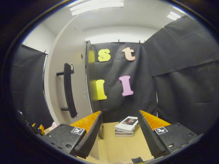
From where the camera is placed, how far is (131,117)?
0.684m

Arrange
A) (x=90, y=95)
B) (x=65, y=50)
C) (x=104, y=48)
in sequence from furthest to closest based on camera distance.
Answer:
(x=104, y=48) → (x=90, y=95) → (x=65, y=50)

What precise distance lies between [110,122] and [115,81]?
683 millimetres

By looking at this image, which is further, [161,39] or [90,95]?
[161,39]

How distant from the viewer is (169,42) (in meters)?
0.508

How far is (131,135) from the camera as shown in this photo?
453mm

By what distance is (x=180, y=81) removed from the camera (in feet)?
1.508

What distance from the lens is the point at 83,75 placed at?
427mm

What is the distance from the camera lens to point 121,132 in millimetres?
506

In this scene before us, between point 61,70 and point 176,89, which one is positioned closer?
point 61,70

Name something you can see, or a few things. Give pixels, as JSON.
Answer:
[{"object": "cabinet door", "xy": [69, 79]}]

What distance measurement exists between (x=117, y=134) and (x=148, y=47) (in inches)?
55.63

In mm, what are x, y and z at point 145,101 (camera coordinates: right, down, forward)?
(510, 314, 933)

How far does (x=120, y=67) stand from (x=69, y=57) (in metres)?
0.876

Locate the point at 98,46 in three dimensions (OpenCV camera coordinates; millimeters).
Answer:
(-211, -697, 1124)

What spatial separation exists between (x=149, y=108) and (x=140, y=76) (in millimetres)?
574

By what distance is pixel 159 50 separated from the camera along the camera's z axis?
0.721 m

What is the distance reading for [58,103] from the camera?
13.8cm
